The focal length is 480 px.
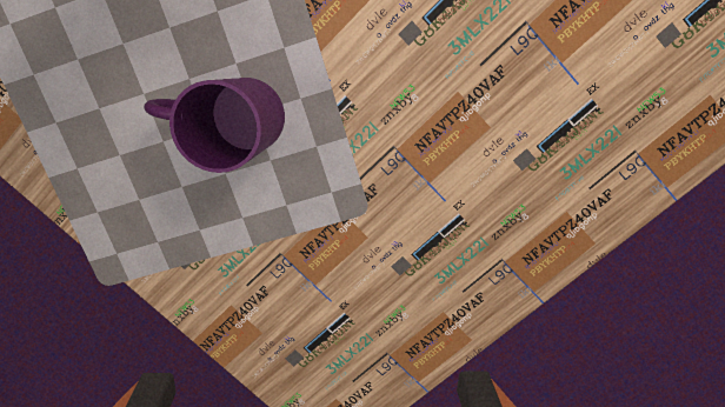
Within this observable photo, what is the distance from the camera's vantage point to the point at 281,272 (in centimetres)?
50.2

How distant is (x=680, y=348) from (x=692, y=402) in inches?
6.99

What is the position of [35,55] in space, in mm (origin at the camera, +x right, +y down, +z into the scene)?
(-310, -140, 448)

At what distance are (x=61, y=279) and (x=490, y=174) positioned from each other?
4.142 ft

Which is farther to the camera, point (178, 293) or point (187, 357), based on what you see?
point (187, 357)

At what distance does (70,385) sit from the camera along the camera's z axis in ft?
4.500

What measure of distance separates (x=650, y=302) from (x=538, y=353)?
311 millimetres

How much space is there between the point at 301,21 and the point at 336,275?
0.253 meters

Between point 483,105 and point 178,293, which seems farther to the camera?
point 178,293

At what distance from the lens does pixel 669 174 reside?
46.0 cm

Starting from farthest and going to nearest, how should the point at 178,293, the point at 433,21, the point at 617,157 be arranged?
1. the point at 178,293
2. the point at 617,157
3. the point at 433,21

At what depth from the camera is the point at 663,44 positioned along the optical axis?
1.406 ft

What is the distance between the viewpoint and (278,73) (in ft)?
1.462

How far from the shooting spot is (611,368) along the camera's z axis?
1.295 meters

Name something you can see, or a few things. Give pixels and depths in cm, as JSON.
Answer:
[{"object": "mug", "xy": [221, 121], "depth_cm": 45.6}]

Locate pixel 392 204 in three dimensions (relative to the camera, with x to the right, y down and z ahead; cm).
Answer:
(3.0, 0.1, 47.8)

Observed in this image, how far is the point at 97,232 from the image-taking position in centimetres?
49.6

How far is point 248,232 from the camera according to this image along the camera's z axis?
49.0 cm
